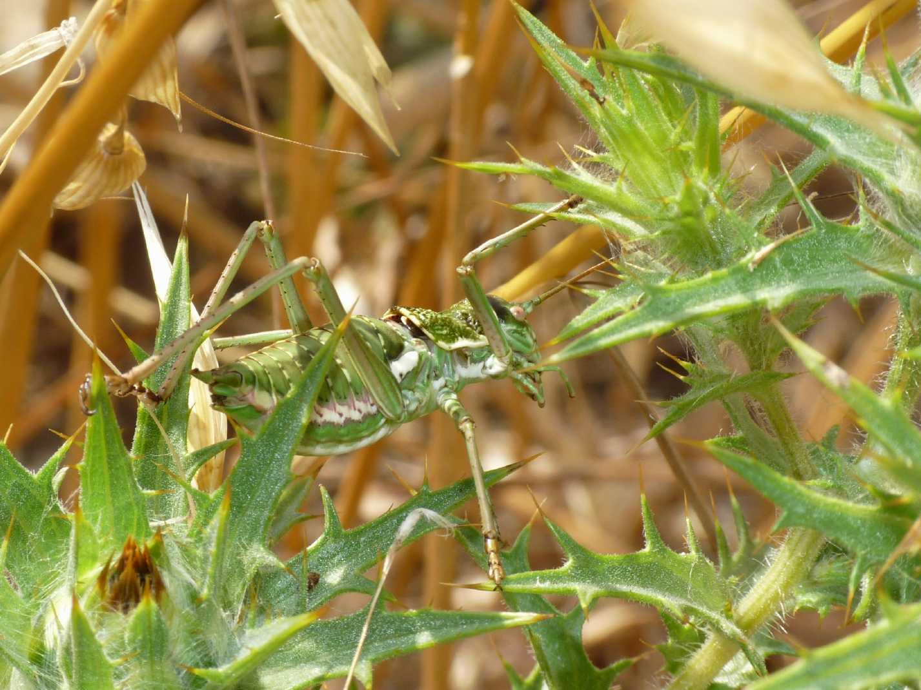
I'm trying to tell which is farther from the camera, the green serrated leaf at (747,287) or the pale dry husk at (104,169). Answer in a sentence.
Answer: Given the green serrated leaf at (747,287) and the pale dry husk at (104,169), the farther one from the lens is the pale dry husk.
